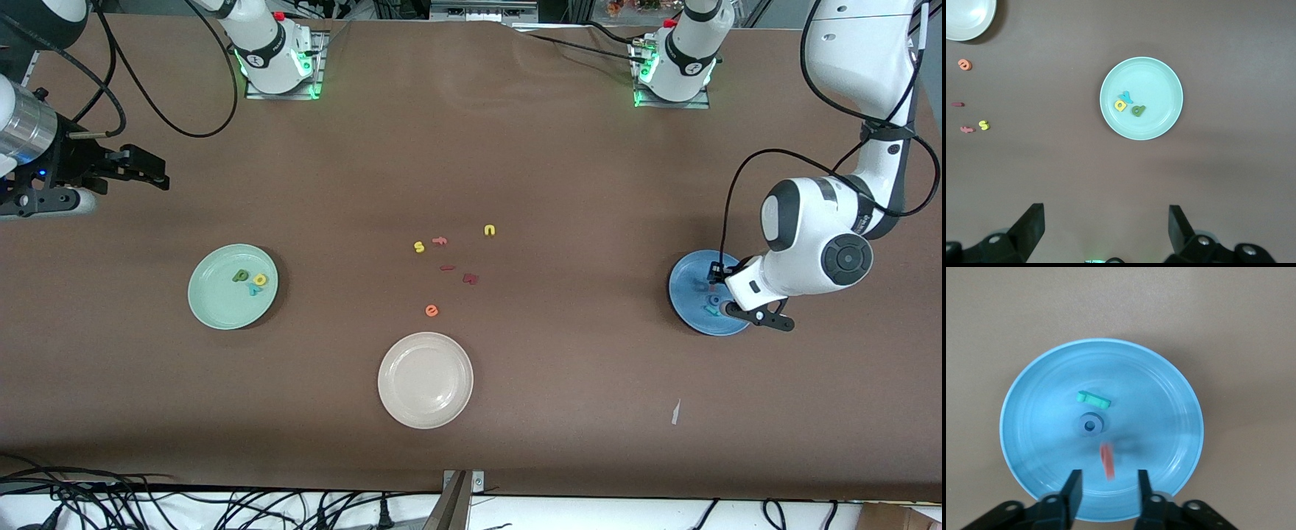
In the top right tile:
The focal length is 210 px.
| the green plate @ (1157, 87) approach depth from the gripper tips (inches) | 14.5 |
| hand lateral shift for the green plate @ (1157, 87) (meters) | 0.098 right |
